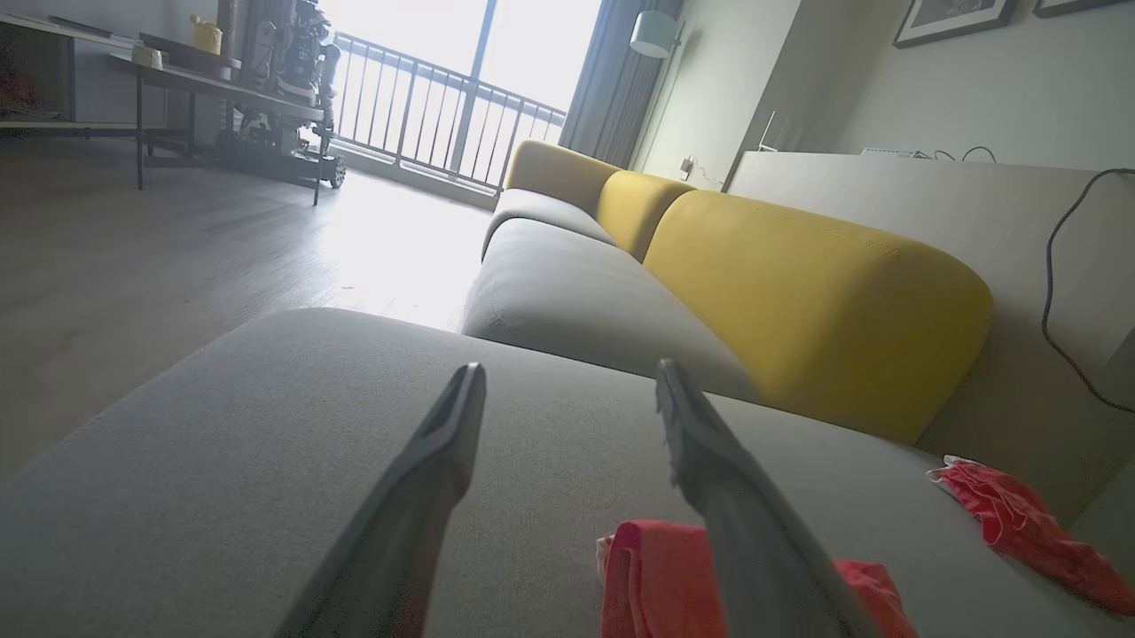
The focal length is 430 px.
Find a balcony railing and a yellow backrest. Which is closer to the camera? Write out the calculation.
Balcony railing: at (419, 113), depth ≈ 336.1 cm
Yellow backrest: at (845, 308), depth ≈ 75.1 cm
Compare the depths: 75.1 < 336.1
Answer: yellow backrest
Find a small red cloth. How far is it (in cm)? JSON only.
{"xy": [660, 596], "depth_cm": 21.5}
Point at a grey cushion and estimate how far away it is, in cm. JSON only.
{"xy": [569, 299], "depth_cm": 83.9}
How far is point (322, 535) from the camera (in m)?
0.237
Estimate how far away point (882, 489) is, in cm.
46.5
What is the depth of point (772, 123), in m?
1.804
